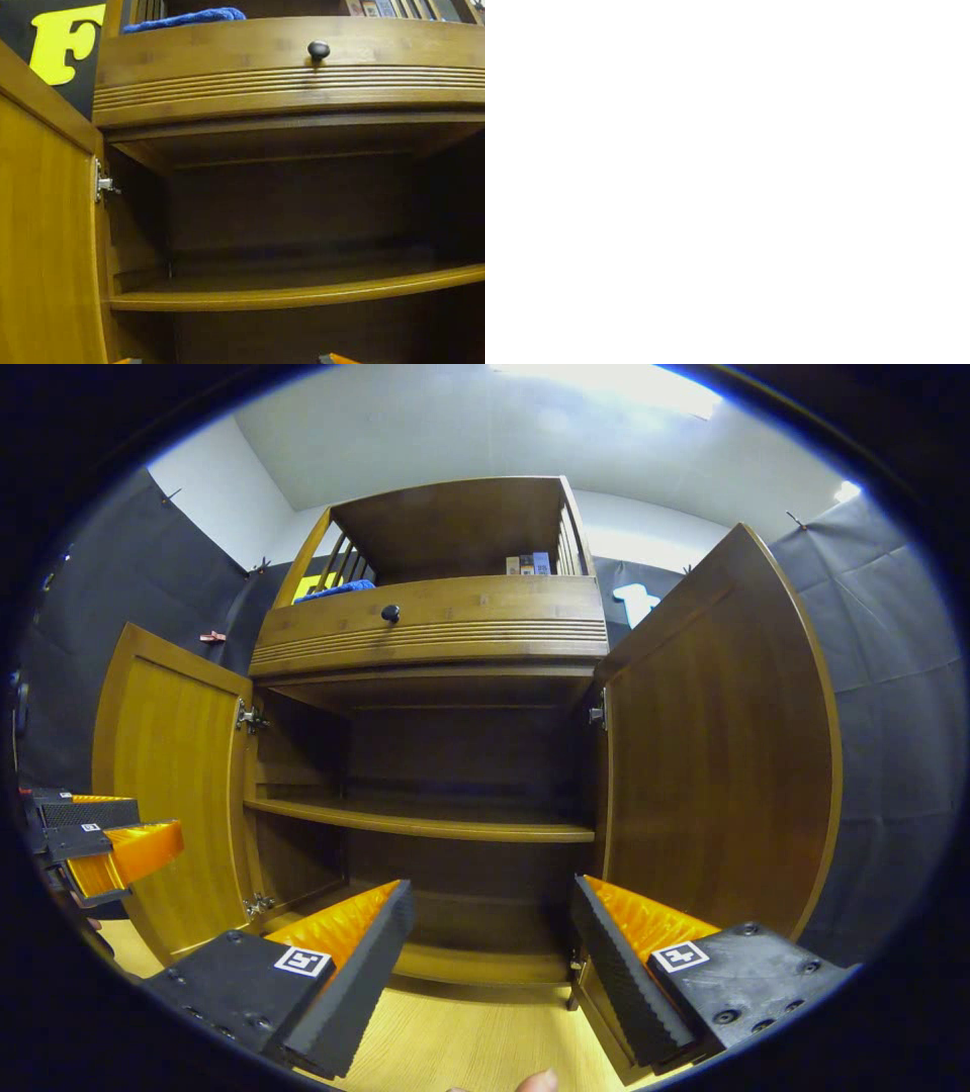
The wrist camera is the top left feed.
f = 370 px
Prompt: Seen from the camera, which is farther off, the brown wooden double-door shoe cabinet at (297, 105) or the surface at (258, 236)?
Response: The surface at (258, 236)

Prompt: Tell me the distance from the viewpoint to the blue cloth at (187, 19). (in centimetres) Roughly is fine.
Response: 50 cm

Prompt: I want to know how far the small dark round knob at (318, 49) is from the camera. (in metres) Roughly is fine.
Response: 0.41 m

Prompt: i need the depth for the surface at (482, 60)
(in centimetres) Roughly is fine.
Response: 41 cm

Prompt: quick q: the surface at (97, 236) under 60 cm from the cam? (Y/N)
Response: Y

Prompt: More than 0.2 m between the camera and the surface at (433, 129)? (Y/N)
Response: Y

